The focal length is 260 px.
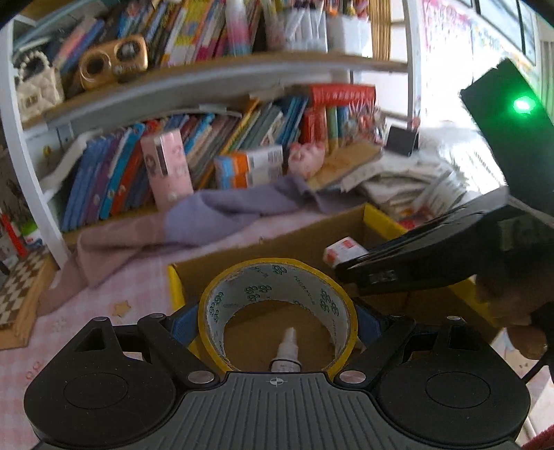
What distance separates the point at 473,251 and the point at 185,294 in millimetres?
249

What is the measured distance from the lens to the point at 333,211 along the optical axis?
0.53 meters

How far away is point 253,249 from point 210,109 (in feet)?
1.30

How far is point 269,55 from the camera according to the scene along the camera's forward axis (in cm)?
41.9

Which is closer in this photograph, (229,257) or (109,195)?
(229,257)

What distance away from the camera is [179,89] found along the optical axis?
0.60m

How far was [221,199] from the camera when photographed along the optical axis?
50.3 centimetres

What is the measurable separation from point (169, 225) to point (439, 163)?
0.59 metres

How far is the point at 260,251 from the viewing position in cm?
27.6

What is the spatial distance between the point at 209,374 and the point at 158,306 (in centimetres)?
33.8

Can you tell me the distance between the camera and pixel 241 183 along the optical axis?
0.56 m

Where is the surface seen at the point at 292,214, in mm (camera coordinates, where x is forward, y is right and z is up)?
(541, 28, 53)

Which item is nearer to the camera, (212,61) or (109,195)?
(212,61)

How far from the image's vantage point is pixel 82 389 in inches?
1.71

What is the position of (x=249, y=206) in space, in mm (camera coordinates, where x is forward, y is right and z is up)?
(522, -58, 66)

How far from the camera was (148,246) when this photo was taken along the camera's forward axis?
46.0 cm

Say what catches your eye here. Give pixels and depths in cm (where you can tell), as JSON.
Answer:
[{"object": "chequered board", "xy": [17, 298]}, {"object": "bookshelf", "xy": [207, 104]}, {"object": "staple box", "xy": [343, 251], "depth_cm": 22.5}, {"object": "open yellow cardboard box", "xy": [380, 218], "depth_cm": 28.8}, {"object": "yellow tape roll", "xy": [242, 294], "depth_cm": 15.5}, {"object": "small white bottle", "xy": [286, 348], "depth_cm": 25.4}]

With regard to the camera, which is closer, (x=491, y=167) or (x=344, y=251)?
(x=344, y=251)
